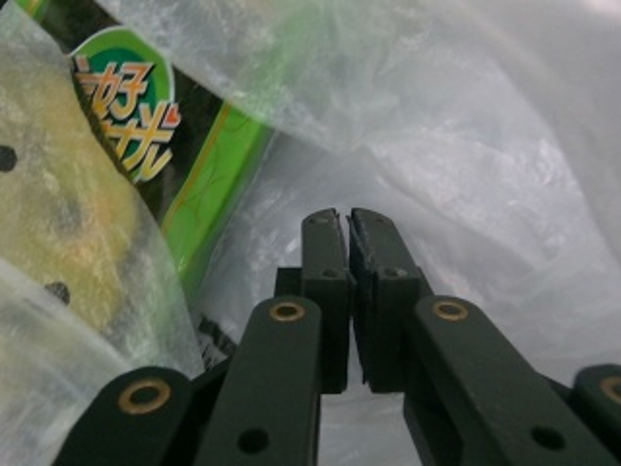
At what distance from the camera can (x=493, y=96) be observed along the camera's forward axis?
5.09 inches

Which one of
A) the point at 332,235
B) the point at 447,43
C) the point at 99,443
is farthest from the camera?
the point at 447,43

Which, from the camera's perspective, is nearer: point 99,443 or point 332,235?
point 99,443

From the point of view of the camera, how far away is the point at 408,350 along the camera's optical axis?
0.241 feet

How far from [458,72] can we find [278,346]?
11.1 cm

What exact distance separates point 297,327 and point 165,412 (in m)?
0.02

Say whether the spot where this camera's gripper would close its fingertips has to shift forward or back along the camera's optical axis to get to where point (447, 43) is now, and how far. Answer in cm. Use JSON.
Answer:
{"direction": "forward", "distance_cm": 2.1}

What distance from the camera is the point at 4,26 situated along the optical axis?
0.450 feet

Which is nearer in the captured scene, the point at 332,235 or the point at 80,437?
the point at 80,437

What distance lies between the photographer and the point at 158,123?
0.14 metres

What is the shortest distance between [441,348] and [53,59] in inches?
5.59

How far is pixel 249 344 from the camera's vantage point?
0.06 meters

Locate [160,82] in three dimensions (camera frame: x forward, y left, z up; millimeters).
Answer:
(127, 45, 45)

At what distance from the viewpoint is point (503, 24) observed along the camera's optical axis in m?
0.13

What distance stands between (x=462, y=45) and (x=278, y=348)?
116 millimetres

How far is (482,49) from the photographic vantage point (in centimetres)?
12.9

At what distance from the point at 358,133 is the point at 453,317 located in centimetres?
6.9

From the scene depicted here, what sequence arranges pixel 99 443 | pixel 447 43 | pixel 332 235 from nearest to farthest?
pixel 99 443, pixel 332 235, pixel 447 43

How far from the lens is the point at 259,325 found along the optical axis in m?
0.07

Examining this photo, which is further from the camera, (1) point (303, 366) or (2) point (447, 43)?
(2) point (447, 43)

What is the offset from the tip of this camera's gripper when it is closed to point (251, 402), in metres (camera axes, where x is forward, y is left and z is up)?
(-0.059, 0.019, -0.015)

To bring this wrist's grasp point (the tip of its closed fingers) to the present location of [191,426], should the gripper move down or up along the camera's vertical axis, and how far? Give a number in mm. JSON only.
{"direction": "down", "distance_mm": 20}

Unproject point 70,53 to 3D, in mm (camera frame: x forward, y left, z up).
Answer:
(133, 75, 57)

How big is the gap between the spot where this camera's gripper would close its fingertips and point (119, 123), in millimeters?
87

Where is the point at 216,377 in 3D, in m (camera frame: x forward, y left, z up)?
(0.064, 0.014, -0.022)

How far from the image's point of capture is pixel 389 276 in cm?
7.6

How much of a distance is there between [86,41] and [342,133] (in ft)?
0.28
